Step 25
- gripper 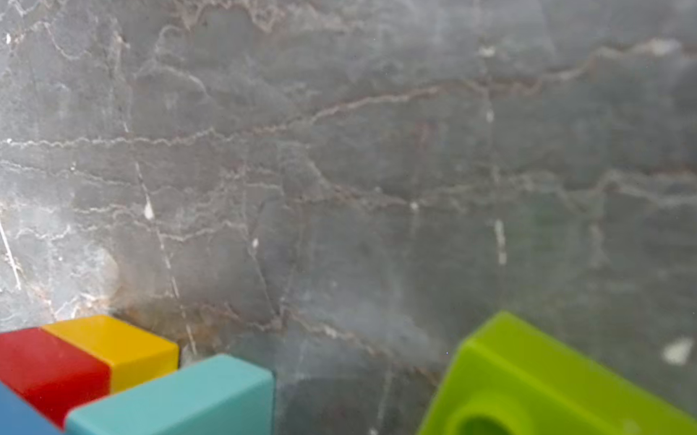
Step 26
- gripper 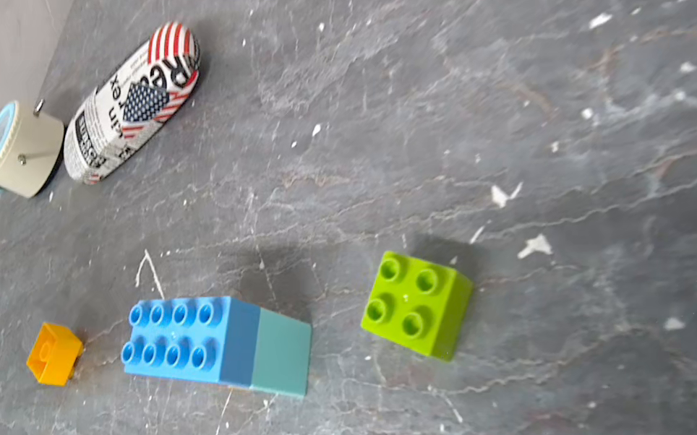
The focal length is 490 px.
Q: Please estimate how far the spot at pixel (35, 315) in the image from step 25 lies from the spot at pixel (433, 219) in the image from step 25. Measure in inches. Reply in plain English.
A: 5.4 inches
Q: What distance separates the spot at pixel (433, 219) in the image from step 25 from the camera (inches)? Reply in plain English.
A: I'd estimate 3.3 inches.
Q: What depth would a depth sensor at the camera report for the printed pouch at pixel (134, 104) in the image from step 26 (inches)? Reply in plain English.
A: Approximately 13.5 inches.
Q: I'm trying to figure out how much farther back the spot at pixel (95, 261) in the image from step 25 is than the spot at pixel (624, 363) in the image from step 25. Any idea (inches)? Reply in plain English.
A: by 2.4 inches
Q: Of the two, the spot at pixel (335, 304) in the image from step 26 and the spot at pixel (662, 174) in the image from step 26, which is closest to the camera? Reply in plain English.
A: The spot at pixel (662, 174) in the image from step 26 is the nearer one.
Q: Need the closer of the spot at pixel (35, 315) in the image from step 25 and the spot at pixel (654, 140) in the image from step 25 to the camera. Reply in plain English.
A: It's the spot at pixel (654, 140) in the image from step 25.
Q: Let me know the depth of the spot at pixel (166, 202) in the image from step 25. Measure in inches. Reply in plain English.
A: Approximately 4.5 inches.
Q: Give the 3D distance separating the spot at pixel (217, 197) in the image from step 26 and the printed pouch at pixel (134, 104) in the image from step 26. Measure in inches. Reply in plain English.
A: Approximately 4.2 inches.
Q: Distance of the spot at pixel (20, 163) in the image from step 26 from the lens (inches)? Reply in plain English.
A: The camera is 16.7 inches from the spot at pixel (20, 163) in the image from step 26.
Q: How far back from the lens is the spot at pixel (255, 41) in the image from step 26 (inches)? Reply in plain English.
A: That's 13.3 inches.
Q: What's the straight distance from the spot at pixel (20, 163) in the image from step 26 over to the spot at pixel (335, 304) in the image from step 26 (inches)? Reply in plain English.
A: About 14.6 inches apart.
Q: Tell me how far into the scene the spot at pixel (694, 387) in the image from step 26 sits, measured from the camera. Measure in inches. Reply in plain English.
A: It's 6.2 inches away.
